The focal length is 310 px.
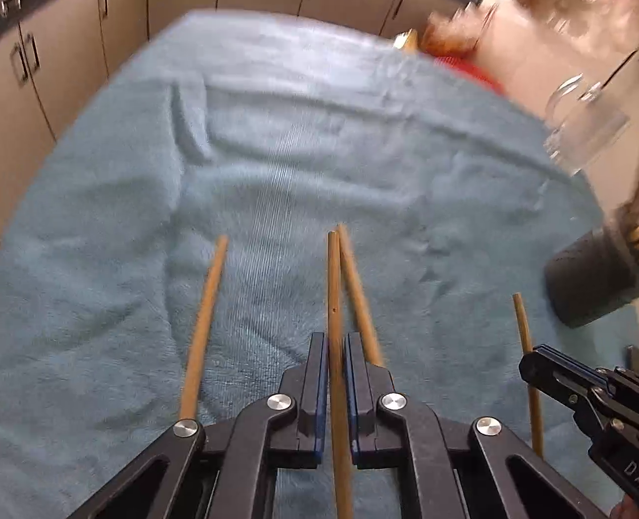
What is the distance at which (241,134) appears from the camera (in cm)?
21.0

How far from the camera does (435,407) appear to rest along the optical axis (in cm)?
15.1

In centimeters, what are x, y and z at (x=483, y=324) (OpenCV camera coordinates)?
(11.2, 4.5, 18.4)

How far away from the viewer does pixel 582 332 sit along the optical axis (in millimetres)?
207

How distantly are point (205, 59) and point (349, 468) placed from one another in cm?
36.2

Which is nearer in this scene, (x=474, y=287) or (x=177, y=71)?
(x=474, y=287)

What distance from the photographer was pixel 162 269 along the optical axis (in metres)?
0.152

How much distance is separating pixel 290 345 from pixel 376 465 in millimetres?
90

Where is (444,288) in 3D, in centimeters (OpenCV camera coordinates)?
(8.3, 1.9, 18.9)

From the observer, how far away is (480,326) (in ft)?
0.599

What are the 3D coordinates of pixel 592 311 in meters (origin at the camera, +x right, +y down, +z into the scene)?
(0.231, 0.044, 0.179)

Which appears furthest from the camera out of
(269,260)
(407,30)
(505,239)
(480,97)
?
(407,30)

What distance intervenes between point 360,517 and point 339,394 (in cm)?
7.4

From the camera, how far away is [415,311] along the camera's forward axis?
0.176 m

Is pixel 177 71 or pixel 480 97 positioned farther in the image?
pixel 480 97

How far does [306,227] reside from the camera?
18.6 cm

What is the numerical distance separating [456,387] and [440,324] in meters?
0.041

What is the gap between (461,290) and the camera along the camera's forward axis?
0.630 ft

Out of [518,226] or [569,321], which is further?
[518,226]

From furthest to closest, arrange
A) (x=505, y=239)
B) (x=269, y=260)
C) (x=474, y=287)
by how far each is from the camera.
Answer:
(x=505, y=239) → (x=474, y=287) → (x=269, y=260)

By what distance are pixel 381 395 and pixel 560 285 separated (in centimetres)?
22.5

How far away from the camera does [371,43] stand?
358 millimetres

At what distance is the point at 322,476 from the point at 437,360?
0.094 m
